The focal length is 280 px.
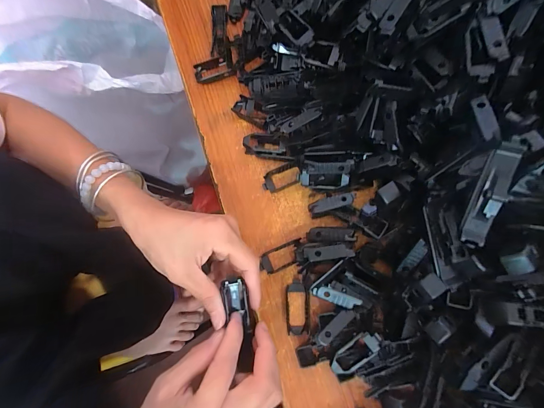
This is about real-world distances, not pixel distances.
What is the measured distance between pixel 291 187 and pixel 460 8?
20.5 cm

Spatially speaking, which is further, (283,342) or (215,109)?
(215,109)

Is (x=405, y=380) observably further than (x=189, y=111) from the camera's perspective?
No

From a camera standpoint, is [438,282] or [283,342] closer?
[438,282]

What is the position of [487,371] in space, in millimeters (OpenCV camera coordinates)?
(173, 134, 225)

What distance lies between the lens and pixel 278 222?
0.296 metres

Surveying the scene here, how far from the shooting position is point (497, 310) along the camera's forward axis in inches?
8.69

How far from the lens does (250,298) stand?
232 mm

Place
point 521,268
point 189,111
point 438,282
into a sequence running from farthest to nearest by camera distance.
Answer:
point 189,111 > point 438,282 > point 521,268

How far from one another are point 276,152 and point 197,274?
0.149m

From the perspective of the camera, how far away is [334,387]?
26.2 centimetres

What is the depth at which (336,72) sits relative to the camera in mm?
267

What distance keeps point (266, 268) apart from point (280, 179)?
9.6cm

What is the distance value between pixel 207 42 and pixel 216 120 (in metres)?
0.103

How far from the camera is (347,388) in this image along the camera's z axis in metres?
0.261

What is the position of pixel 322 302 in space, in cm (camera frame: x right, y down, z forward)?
(5.1, 9.8, 28.0)

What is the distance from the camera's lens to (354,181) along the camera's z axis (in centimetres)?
29.0

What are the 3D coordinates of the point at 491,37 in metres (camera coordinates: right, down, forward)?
(0.169, -0.128, 0.216)

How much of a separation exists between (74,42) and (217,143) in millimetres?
389

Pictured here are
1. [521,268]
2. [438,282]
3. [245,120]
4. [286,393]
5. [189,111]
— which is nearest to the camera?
[521,268]

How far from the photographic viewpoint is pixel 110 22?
470 millimetres

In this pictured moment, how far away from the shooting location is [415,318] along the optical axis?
25.8 cm

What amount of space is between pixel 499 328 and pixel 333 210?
16.5cm
